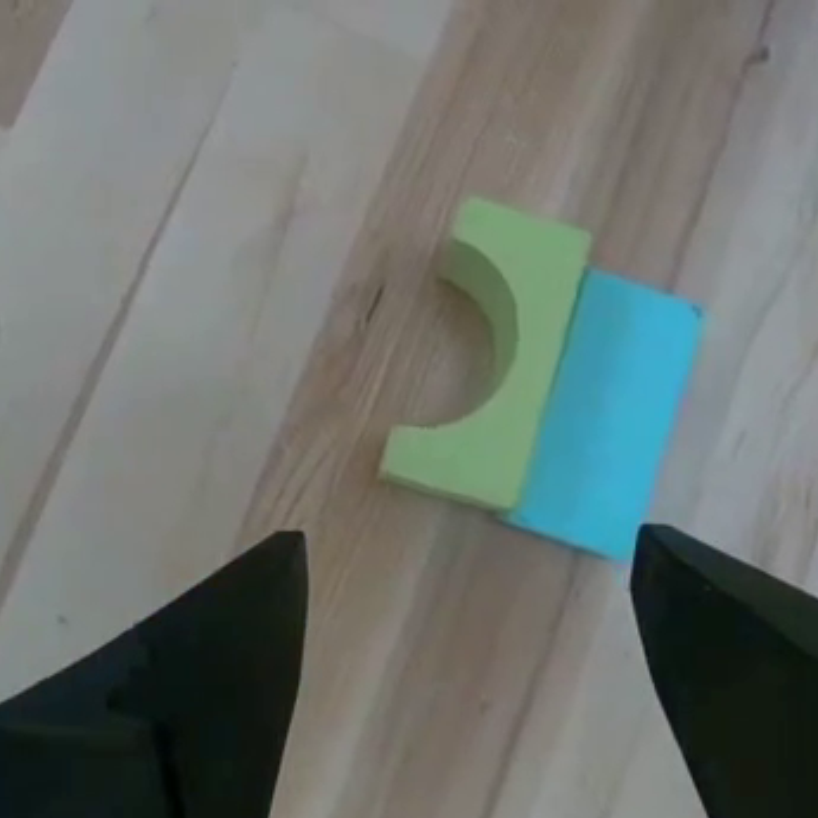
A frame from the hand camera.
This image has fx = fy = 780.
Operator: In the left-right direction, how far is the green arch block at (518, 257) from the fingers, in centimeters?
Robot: Maybe 1.4 cm right.
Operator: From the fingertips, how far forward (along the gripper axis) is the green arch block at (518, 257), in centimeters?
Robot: Something like 6.6 cm.
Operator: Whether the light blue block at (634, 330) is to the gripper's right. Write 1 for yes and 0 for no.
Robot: 1
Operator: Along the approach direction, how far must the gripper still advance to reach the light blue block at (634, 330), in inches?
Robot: Looks like 2.9 in.
